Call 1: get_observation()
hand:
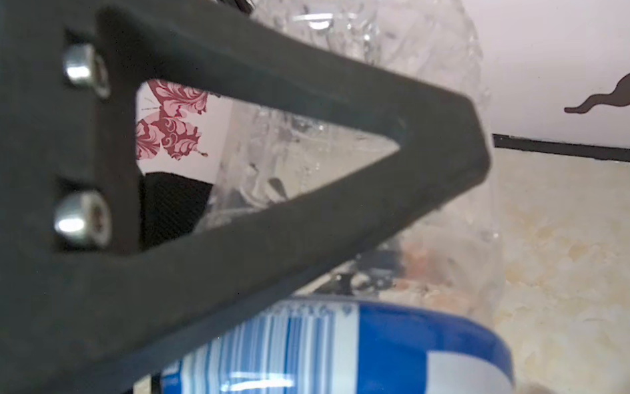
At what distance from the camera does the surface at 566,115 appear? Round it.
About 53 centimeters from the camera.
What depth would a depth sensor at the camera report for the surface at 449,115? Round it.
Depth: 8 centimeters.
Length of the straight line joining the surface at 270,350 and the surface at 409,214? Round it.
About 3 centimeters apart.
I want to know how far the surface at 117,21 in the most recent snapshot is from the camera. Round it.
Estimated at 7 centimeters.
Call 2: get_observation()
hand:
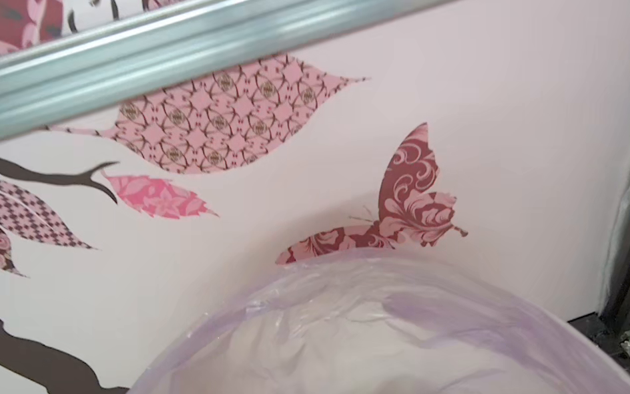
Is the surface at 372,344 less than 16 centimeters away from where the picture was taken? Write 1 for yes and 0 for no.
0
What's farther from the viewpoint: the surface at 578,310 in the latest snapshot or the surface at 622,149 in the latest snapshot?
I think the surface at 578,310 in the latest snapshot.
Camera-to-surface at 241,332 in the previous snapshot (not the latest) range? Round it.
7 centimeters or so.
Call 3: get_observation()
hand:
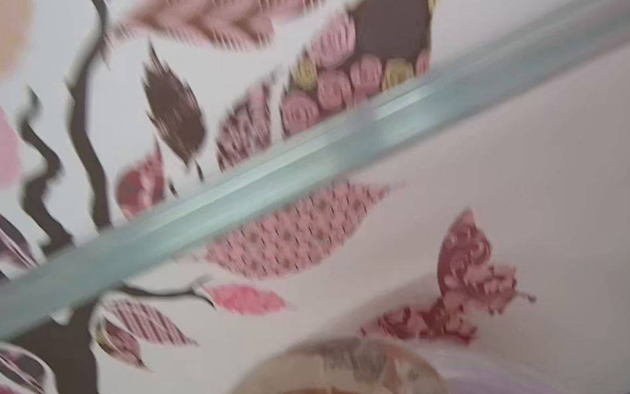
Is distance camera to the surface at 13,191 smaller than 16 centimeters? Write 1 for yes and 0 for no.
0
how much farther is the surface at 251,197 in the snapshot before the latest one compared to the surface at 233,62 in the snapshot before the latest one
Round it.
I'd say 12 centimeters.
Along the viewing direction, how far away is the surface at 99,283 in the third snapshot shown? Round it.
The surface at 99,283 in the third snapshot shown sits about 33 centimeters away.
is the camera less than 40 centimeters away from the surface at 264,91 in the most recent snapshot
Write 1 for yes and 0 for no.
1
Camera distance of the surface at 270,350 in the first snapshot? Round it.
6 centimeters from the camera.
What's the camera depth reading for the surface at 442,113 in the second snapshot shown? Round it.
I'd estimate 35 centimeters.
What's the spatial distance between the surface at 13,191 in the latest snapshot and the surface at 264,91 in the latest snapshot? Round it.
19 centimeters or so.
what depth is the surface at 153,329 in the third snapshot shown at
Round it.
Roughly 42 centimeters from the viewpoint.
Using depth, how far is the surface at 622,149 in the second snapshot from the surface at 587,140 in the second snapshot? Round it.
Just about 5 centimeters.
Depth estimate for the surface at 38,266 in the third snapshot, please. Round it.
Roughly 34 centimeters.
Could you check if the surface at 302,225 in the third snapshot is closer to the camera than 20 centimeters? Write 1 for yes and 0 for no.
0
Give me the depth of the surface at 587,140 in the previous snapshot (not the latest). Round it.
Its depth is about 39 centimeters.
